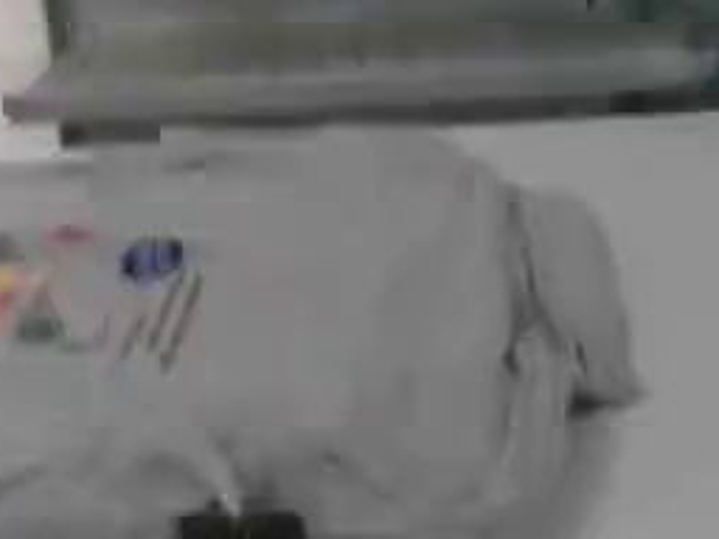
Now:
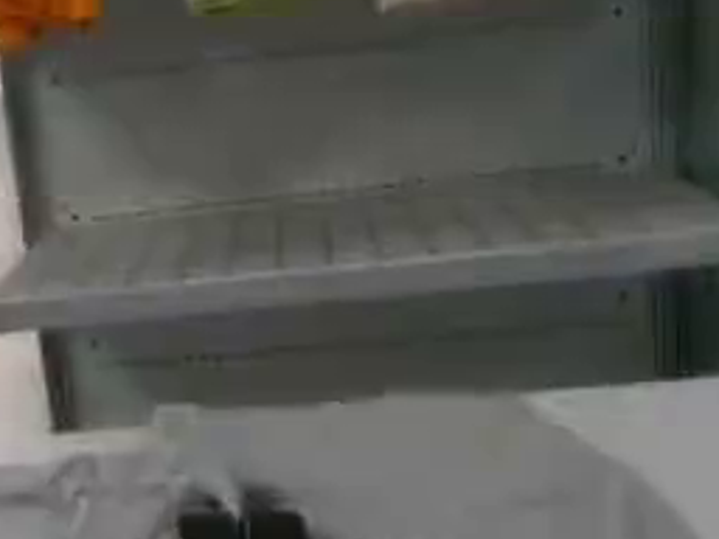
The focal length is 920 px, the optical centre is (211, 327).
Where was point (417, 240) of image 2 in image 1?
[394, 59]
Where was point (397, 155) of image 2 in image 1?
out of view
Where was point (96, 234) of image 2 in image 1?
[116, 50]
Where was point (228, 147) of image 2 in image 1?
out of view
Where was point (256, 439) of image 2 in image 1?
[233, 143]
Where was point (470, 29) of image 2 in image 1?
out of view
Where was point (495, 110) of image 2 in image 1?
out of view
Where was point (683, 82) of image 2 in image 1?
out of view
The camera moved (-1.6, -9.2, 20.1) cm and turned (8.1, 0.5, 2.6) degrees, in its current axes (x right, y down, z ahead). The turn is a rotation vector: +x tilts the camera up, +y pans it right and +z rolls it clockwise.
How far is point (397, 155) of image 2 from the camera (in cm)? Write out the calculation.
In image 1: out of view, so can't triangulate
Depth by eye ≈ 132.3 cm
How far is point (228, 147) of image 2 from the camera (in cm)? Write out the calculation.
In image 1: out of view, so can't triangulate
Depth by eye ≈ 133.5 cm
